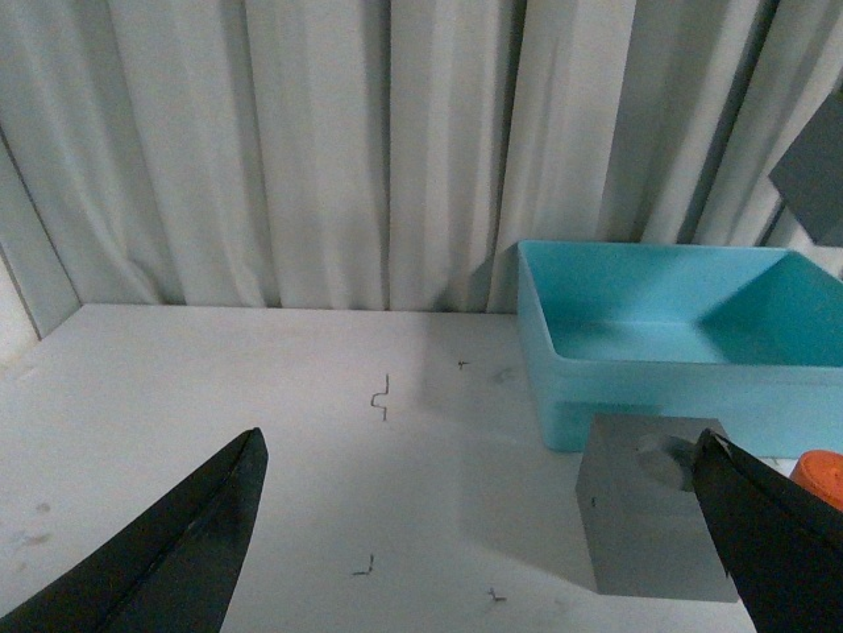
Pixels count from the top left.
**What forward distance along the approach axis separates the fingertips from the box located at (x=651, y=546)?**
5.1 inches

**In the gripper's frame, what's the up/down move from the current aim to the box located at (x=651, y=546)?**
Down 8.1 inches

**For the next grasp on the box located at (x=651, y=546), shift left or shift right?**
Right

